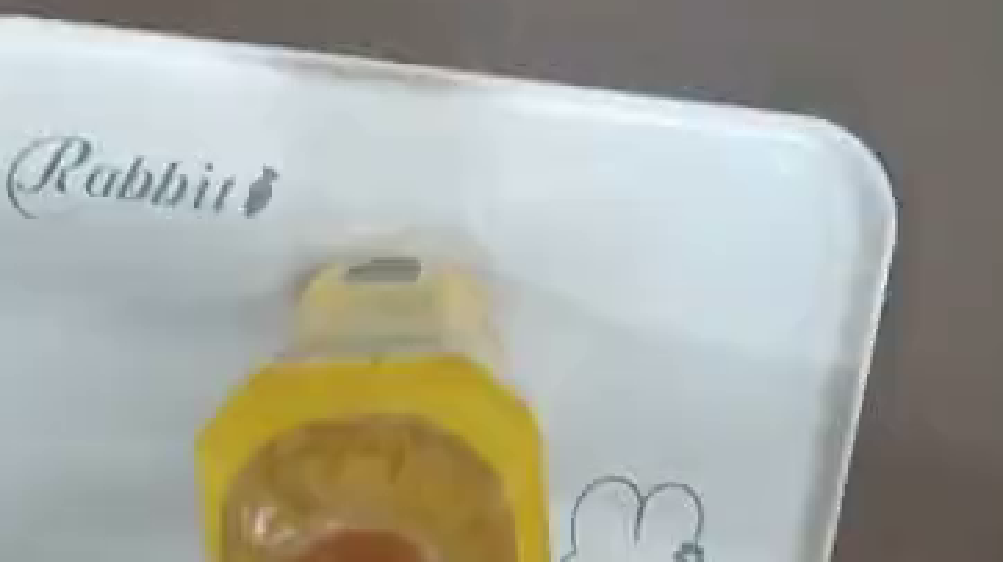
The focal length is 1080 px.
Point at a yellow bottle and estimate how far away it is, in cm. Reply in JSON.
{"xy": [375, 460], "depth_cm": 17.0}
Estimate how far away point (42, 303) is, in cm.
35.0
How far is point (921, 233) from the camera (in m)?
0.33
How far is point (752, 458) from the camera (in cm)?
34.4
